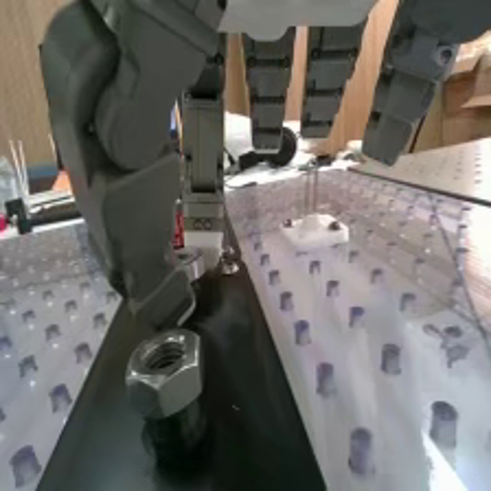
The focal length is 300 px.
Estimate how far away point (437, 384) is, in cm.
9.1
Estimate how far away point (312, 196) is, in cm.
31.5
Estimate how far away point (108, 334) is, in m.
0.128
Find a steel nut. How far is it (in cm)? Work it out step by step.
Pixel: (165, 371)
Edges: (128, 373), (200, 373)
Size in the image = 200 - 128 = 72 px
Real size ≈ 1.8 cm
Distance from the camera = focal length × real size / size in the image = 300 × 1.8 / 72 = 7.5 cm
